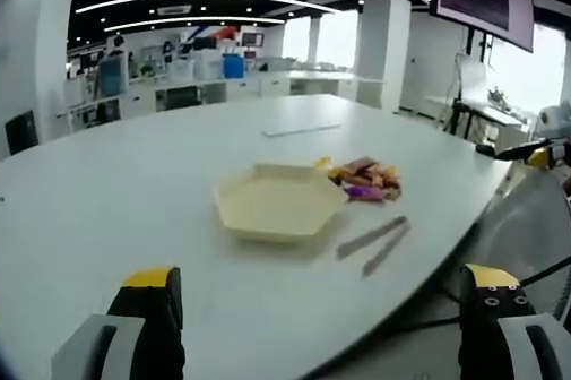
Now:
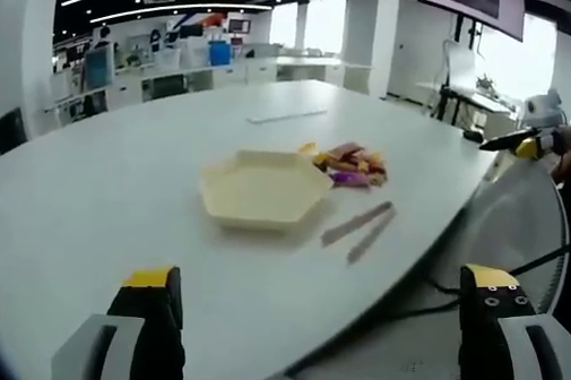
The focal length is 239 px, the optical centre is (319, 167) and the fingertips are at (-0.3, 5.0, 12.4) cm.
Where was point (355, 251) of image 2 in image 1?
[370, 264]
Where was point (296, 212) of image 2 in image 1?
[312, 225]
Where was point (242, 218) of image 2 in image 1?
[259, 231]
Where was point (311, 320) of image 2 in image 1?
[325, 332]
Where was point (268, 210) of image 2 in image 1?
[284, 223]
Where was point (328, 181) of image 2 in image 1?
[343, 195]
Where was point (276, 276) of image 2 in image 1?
[291, 288]
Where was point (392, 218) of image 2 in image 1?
[406, 233]
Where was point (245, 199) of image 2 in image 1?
[261, 212]
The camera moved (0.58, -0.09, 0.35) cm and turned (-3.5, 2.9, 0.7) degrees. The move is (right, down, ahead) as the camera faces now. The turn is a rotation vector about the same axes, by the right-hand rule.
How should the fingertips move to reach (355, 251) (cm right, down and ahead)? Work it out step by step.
In image 1: (370, 264)
Lens distortion: small
Without the rotation = (370, 264) rotated by (3.5, -2.9, -0.7) degrees = (358, 246)
Parallax in y = 246 − 251 = -5 px, too small to triangulate
Estimated depth ≈ 29.6 cm
Right of the camera ≈ 4.6 cm
Down from the camera ≈ 11.0 cm
Offset = (right, down, depth) − fingertips = (4.6, 11.0, 29.6) − (-0.3, 5.0, 12.4) = (4.9, 6.0, 17.2) cm
If I closed now, would that point be between the fingertips? no
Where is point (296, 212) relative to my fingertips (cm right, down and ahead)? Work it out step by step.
In image 1: (312, 225)
Lens distortion: small
Without the rotation = (312, 225) rotated by (3.5, -2.9, -0.7) degrees = (301, 210)
Parallax in x = 301 − 296 = 5 px, too small to triangulate
Estimated depth ≈ 34.4 cm
Right of the camera = (x − centre x) × depth / focal length = (296 − 319) × 34.4 / 239 = -3.3 cm
Down from the camera = (y − centre y) × depth / focal length = (212 − 167) × 34.4 / 239 = 6.5 cm
Offset = (right, down, depth) − fingertips = (-3.3, 6.5, 34.4) − (-0.3, 5.0, 12.4) = (-3.0, 1.5, 22.0) cm
If I closed now, would that point be between the fingertips? no
